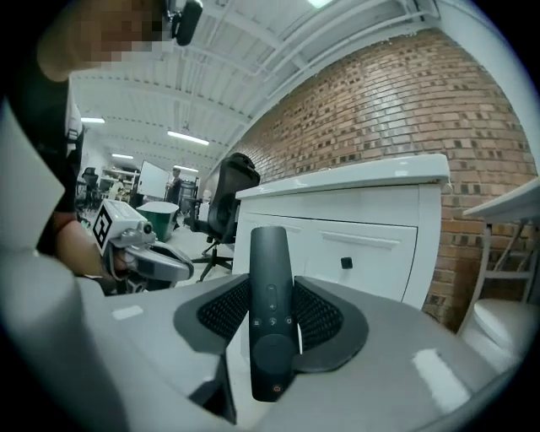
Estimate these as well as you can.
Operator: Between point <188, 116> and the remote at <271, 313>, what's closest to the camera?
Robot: I'd say the remote at <271, 313>.
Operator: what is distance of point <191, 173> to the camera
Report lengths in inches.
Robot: 187.8 inches, roughly.
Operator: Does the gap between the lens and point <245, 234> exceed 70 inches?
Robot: No.
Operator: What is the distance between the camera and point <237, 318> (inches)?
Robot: Looks like 3.2 inches.
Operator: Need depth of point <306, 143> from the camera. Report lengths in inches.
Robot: It's 41.8 inches away.
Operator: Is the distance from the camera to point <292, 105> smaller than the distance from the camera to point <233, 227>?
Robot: No.
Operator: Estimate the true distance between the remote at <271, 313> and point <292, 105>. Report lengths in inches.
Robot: It's about 73.5 inches.
